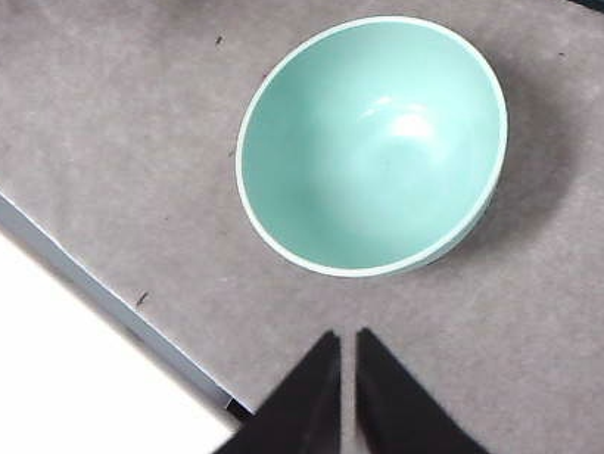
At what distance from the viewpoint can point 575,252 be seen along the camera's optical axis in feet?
0.939

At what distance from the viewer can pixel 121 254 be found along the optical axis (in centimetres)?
37.9

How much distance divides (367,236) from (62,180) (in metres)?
0.204

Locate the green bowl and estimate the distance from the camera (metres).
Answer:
(371, 145), 0.330 metres

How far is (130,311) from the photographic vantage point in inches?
14.48

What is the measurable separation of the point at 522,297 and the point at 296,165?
0.120 meters

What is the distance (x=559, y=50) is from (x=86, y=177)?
27.5cm

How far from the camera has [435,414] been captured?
89 mm

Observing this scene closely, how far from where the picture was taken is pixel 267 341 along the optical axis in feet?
1.084

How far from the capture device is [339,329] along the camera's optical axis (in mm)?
318

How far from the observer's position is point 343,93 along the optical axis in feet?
1.047

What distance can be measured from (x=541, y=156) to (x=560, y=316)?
0.075 meters

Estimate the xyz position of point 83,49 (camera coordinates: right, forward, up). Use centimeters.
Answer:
(-14.2, 43.9, 11.6)

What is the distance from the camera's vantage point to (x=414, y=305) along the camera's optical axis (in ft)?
1.011

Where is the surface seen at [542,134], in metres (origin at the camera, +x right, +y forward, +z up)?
(0.114, 0.307, 0.044)

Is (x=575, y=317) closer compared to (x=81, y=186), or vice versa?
(x=575, y=317)

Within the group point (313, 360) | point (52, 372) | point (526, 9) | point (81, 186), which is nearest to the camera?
point (313, 360)

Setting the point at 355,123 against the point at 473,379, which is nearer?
the point at 473,379
